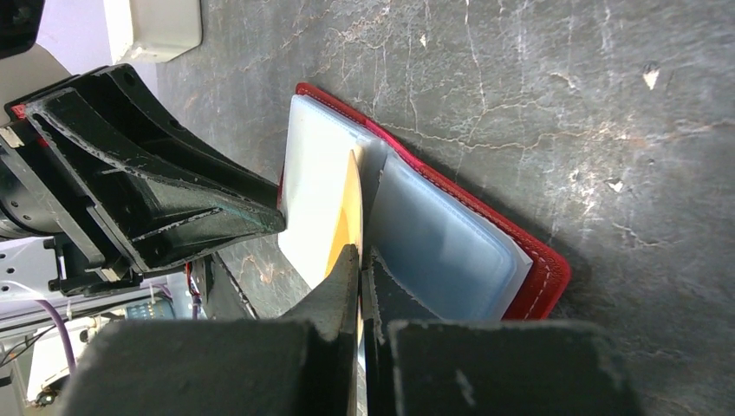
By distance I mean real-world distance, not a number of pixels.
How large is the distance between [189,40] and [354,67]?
0.268 m

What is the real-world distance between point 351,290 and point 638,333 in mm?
69

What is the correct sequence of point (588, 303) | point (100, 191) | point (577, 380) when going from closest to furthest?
1. point (577, 380)
2. point (588, 303)
3. point (100, 191)

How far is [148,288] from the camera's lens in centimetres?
77.1

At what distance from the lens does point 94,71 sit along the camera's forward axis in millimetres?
197

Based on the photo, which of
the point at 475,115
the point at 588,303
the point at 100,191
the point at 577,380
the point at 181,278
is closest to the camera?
the point at 577,380

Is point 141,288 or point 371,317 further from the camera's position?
point 141,288

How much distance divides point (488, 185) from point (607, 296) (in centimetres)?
4.4

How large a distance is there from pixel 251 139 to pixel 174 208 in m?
0.095

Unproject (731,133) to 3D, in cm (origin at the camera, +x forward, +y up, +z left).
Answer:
(7.1, 1.4, -6.9)

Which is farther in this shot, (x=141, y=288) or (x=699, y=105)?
(x=141, y=288)

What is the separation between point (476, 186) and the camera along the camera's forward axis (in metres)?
0.120

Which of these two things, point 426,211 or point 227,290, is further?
point 227,290

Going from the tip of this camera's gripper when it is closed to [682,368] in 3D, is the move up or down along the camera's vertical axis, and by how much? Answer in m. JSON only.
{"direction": "down", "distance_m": 0.018}

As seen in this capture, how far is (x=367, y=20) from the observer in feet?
0.504

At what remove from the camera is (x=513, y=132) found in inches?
4.22

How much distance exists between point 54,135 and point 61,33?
59.0 cm

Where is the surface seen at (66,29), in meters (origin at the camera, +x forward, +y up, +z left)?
(0.589, 0.284, 0.474)

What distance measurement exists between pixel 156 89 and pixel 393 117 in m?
0.689

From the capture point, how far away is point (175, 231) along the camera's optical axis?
0.700 ft

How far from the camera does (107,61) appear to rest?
63.3 cm

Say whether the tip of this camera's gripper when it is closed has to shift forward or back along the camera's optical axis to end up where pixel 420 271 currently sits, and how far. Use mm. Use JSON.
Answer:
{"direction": "back", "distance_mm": 19}

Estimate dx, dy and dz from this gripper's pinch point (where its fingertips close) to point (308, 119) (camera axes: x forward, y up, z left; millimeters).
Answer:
(28, 60, 25)

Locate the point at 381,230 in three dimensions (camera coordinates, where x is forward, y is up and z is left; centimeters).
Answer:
(14.8, -0.9, -0.6)

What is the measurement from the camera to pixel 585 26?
8.8 centimetres

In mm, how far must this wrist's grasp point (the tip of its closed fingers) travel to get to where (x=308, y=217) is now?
52

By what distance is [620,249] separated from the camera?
88 millimetres
